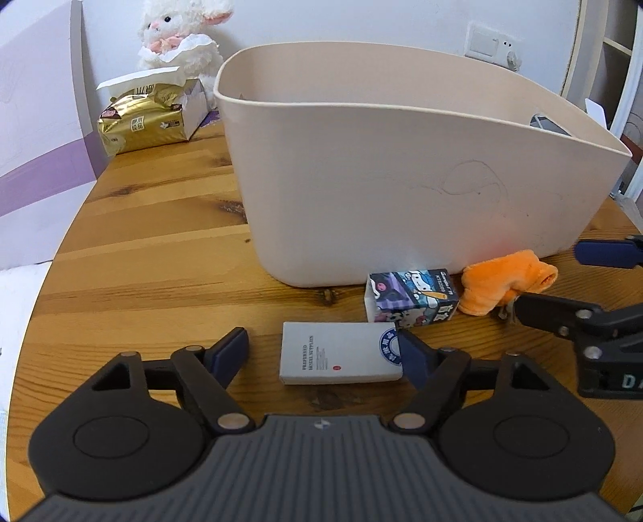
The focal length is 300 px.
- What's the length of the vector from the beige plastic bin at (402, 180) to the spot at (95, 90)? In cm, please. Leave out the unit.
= 63.7
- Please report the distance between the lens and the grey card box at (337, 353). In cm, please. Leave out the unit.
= 13.6
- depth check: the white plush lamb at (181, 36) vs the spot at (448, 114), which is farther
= white plush lamb at (181, 36)
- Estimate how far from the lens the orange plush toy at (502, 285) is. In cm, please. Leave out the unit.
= 14.9
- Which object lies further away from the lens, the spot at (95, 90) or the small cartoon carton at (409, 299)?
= spot at (95, 90)
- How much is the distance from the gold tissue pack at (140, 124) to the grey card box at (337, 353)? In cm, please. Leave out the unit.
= 35.2
